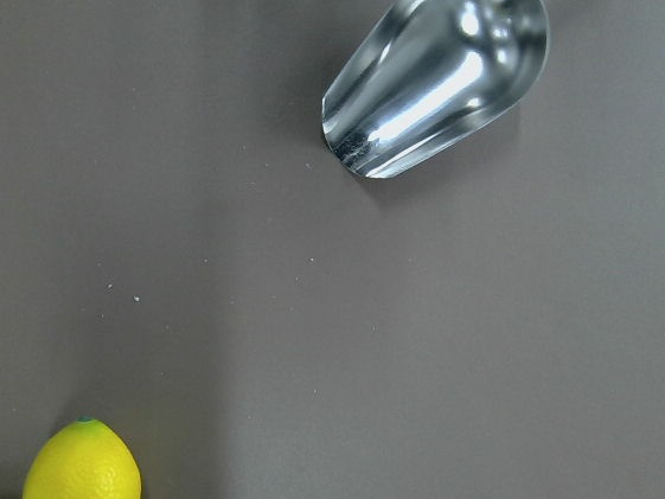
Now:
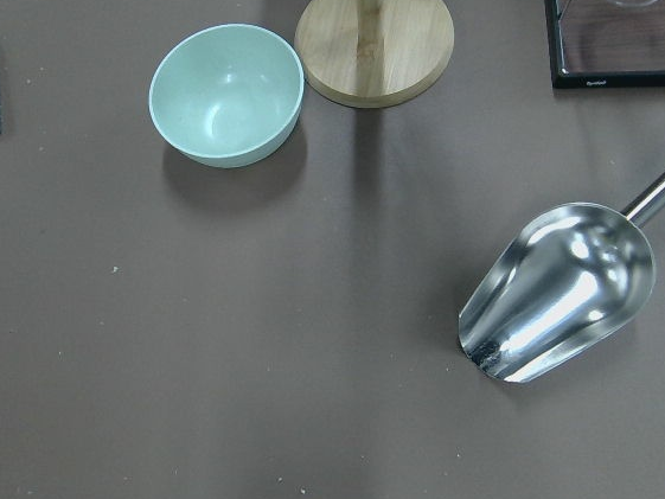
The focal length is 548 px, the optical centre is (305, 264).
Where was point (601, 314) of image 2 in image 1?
[482, 102]
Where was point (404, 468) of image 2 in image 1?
[252, 273]
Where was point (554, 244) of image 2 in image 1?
[440, 15]
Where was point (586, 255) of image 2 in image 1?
[475, 30]
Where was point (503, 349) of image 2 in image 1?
[370, 141]
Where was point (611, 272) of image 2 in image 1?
[500, 51]
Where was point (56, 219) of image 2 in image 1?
out of view
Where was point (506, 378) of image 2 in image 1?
[371, 173]
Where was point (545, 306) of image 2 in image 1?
[422, 91]
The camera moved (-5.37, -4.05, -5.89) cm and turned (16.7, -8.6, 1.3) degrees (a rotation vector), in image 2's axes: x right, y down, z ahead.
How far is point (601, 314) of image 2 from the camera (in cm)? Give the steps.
In image 1: (482, 102)
Lens distortion: small
Corrected for the turn = (482, 102) rotated by (-16.7, 8.6, -1.3) degrees = (566, 257)
Disparity in y = 257 − 314 = -57 px
Pixels from centre = 257 − 264 = -7 px
Depth = (focal length × move down − pixels from centre × move ahead) / disparity = (548 × (-4.05) − (-7) × (-5.89)) / (-57) = (-2219.4 − 41.23) / (-57) = -2260.63 / (-57) = 39.7 cm
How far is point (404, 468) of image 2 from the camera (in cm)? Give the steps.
In image 1: (252, 273)
Lens distortion: small
Corrected for the turn = (252, 273) rotated by (-16.7, 8.6, -1.3) degrees = (337, 439)
Disparity in x = 337 − 404 = -67 px
Pixels from centre = 337 − 305 = 32 px
Depth = (focal length × move right − pixels from centre × move ahead) / disparity = (548 × (-5.37) − 32 × (-5.89)) / (-67) = (-2942.76 − (-188.48)) / (-67) = -2754.28 / (-67) = 41.1 cm
